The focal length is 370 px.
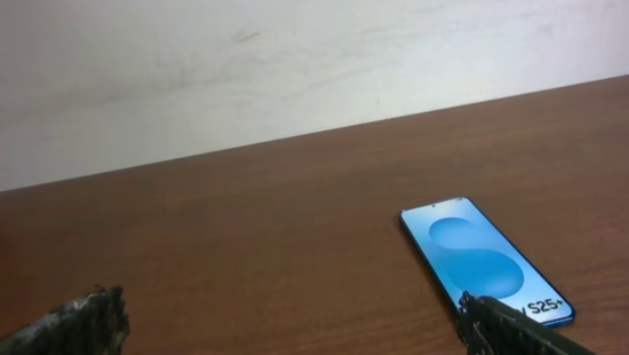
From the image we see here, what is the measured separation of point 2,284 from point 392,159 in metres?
0.493

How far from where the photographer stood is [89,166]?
0.629 metres

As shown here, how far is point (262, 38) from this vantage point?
1.813ft

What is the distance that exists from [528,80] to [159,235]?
60.7 cm

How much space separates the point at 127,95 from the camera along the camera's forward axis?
577 millimetres

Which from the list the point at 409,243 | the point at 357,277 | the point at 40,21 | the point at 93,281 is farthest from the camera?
the point at 40,21

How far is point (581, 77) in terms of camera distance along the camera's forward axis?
619mm

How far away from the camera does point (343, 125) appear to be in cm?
62.9

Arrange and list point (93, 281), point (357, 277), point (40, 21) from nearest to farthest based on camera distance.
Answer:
point (357, 277), point (93, 281), point (40, 21)

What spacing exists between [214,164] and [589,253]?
1.575 feet

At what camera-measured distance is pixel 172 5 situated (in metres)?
0.521

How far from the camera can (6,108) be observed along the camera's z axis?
0.571m

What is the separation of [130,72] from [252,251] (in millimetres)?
366

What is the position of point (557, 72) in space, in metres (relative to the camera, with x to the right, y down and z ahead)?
(0.392, -0.169, 0.612)

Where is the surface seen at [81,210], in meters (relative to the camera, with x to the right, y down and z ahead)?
(-0.341, 0.048, 0.527)

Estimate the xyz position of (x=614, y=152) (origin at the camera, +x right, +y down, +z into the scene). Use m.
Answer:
(0.344, -0.028, 0.436)

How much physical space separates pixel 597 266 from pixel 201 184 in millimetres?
458

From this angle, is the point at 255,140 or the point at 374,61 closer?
the point at 374,61

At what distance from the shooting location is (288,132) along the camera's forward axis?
628 millimetres

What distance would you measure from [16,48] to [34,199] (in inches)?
9.24

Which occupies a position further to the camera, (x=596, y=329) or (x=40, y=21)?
(x=40, y=21)

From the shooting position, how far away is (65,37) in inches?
20.87

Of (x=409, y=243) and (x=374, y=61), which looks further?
(x=374, y=61)
